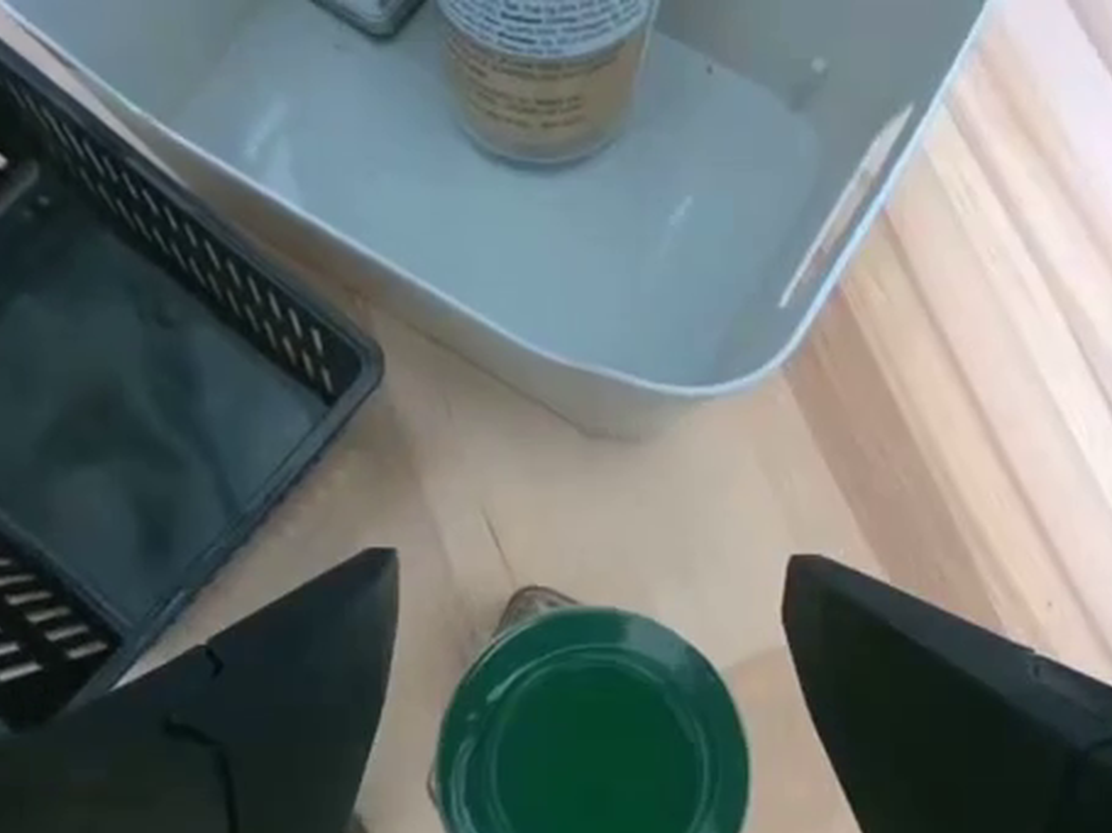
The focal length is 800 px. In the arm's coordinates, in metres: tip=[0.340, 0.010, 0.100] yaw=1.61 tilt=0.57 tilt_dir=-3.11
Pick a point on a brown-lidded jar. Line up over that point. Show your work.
Brown-lidded jar: at (538, 59)
Spot straight below the gripper: (570, 597)
Error right in the picture: about -0.010 m
Error up in the picture: about 0.126 m
Picture right, in the arm's axes = (cos(yaw), sin(yaw)) = (cos(1.61), sin(1.61)) = (-0.039, 0.999)
Picture up, in the arm's axes = (-sin(yaw), cos(yaw)) = (-0.999, -0.039)
Move = error right * picture right + error up * picture up = -0.010 * (-0.039, 0.999) + 0.126 * (-0.999, -0.039) = (-0.125, -0.015) m
New position = tip + move = (0.340, 0.010) + (-0.125, -0.015) = (0.215, -0.005) m
Length of the move = sqrt((-0.125)^2 + (-0.015)^2) = 0.126 m
Lined up before the move (within 0.02 m)? 0.126 >= 0.02, so no
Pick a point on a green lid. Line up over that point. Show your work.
Green lid: at (587, 748)
Spot straight below the gripper: (570, 597)
Error right in the picture: about -0.003 m
Error up in the picture: about -0.023 m
Picture right, in the arm's axes = (cos(yaw), sin(yaw)) = (cos(1.61), sin(1.61)) = (-0.039, 0.999)
Picture up, in the arm's axes = (-sin(yaw), cos(yaw)) = (-0.999, -0.039)
Move = error right * picture right + error up * picture up = -0.003 * (-0.039, 0.999) + (-0.023) * (-0.999, -0.039) = (0.023, -0.002) m
New position = tip + move = (0.340, 0.010) + (0.023, -0.002) = (0.363, 0.008) m
Length of the move = sqrt(0.023^2 + (-0.002)^2) = 0.023 m
Lined up before the move (within 0.02 m)? 0.023 >= 0.02, so no
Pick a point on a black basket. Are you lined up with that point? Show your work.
Black basket: at (25, 418)
Spot straight below the gripper: (570, 597)
Error right in the picture: about -0.155 m
Error up in the picture: about 0.049 m
Picture right, in the arm's axes = (cos(yaw), sin(yaw)) = (cos(1.61), sin(1.61)) = (-0.039, 0.999)
Picture up, in the arm's axes = (-sin(yaw), cos(yaw)) = (-0.999, -0.039)
Move = error right * picture right + error up * picture up = -0.155 * (-0.039, 0.999) + 0.049 * (-0.999, -0.039) = (-0.043, -0.157) m
New position = tip + move = (0.340, 0.010) + (-0.043, -0.157) = (0.297, -0.147) m
Length of the move = sqrt((-0.043)^2 + (-0.157)^2) = 0.163 m
Lined up (within 0.02 m)? 0.163 >= 0.02, so no
